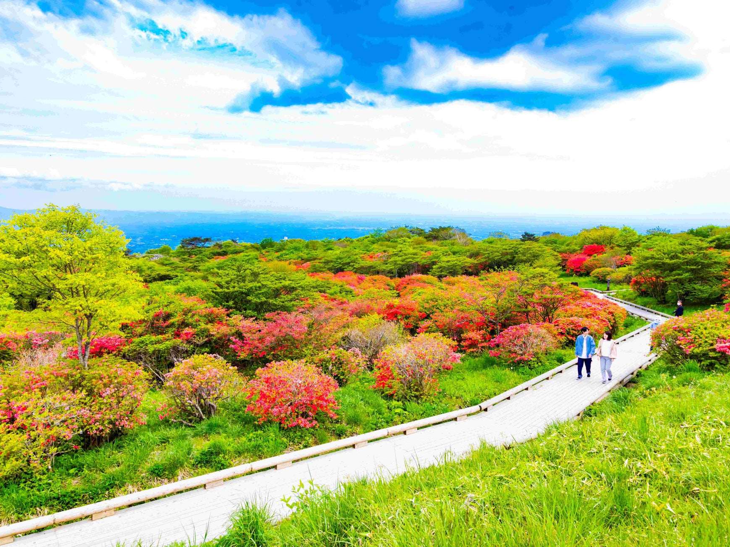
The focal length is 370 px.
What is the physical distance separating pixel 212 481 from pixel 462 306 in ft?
37.0

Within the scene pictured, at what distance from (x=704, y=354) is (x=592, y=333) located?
429cm

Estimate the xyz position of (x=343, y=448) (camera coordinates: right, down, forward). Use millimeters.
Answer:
(-379, 3257, 6911)

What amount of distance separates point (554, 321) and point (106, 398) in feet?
45.3

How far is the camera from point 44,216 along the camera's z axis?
38.0 ft

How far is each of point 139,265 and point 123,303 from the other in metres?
22.1

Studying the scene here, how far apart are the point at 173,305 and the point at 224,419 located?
7.42 m

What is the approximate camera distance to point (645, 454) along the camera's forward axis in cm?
392

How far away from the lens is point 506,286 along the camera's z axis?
14331mm

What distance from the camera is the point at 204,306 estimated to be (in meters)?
14.7

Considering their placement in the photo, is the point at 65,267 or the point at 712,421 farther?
the point at 65,267

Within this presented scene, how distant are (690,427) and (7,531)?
8.51m

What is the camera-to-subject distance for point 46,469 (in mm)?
6122

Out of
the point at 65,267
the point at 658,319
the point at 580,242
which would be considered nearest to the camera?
the point at 65,267

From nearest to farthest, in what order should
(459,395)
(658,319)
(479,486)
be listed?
(479,486), (459,395), (658,319)

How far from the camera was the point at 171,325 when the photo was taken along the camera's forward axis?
45.7ft

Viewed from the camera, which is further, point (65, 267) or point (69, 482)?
point (65, 267)

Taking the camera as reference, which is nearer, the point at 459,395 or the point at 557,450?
the point at 557,450

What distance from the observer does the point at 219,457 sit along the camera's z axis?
647 centimetres

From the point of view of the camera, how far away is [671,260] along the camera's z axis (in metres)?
21.5

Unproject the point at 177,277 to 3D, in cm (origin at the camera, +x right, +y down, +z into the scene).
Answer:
(-1509, 32, 3051)

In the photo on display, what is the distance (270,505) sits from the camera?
513cm

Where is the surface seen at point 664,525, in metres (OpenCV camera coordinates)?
(2.21, 1.86, 2.66)
